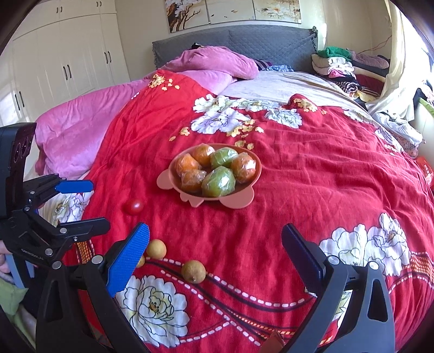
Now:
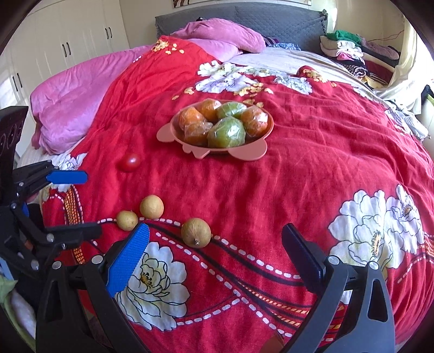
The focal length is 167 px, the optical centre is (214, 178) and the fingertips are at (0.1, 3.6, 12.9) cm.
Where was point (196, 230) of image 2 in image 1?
[193, 270]
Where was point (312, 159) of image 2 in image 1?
[294, 204]
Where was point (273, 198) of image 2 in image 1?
[257, 241]
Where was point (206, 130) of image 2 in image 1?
[200, 179]
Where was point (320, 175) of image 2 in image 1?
[300, 218]
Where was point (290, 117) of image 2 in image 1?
[278, 158]
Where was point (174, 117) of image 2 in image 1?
[172, 163]
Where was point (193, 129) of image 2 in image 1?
[189, 178]
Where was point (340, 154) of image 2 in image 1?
[323, 193]
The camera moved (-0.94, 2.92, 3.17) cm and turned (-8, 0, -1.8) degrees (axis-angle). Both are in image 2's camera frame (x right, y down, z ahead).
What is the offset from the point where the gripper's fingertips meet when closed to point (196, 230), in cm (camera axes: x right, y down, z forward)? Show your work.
Same point in image 1: (193, 270)
Lens distortion: too large to triangulate
Depth ≈ 13.2 cm
Right of the camera = (x − centre x) × depth ÷ focal length = (196 − 214) × 13.2 ÷ 167 = -1.4 cm
Down from the camera = (y − centre y) × depth ÷ focal length = (230 − 178) × 13.2 ÷ 167 = 4.1 cm
Offset = (right, down, depth) − fingertips = (-1.4, 4.1, 13.2) − (0.1, 3.6, 12.9) = (-1.5, 0.5, 0.3) cm
Between the fingers? yes
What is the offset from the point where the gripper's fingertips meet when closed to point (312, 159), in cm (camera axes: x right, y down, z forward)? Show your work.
Same point in image 1: (294, 204)
Lens distortion: too large to triangulate
Depth ≈ 16.5 cm
Right of the camera ≈ 11.0 cm
Down from the camera ≈ -2.1 cm
Offset = (right, down, depth) − fingertips = (11.0, -2.1, 16.5) − (0.1, 3.6, 12.9) = (10.9, -5.7, 3.6) cm
Between the fingers? no
